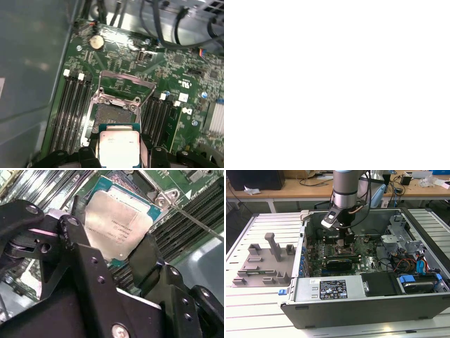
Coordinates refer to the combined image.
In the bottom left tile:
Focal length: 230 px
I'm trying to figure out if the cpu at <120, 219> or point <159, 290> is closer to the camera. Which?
Point <159, 290>.
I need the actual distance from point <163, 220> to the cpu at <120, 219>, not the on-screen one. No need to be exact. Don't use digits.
Eight centimetres.
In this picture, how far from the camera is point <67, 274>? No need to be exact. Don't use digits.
Nine centimetres.
